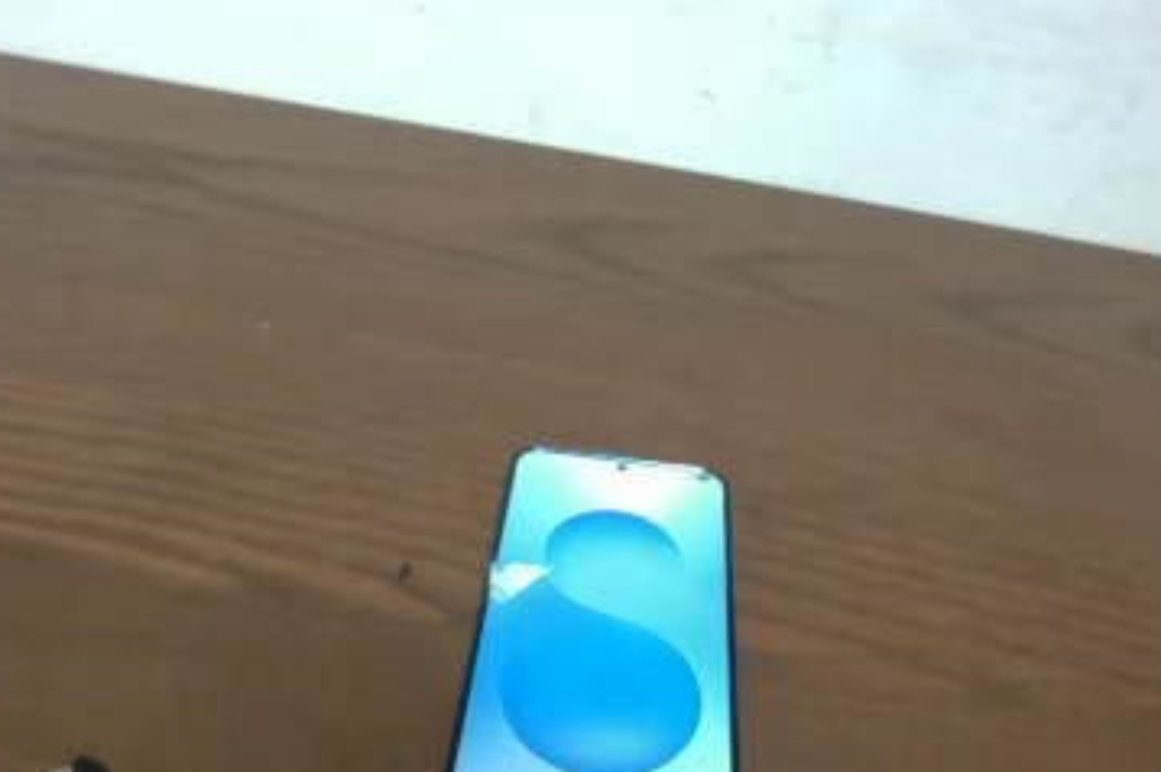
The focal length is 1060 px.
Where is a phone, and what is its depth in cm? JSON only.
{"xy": [591, 767], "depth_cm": 27.1}
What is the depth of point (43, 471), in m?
0.331
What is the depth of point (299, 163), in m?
0.516
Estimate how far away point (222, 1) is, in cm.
53.3
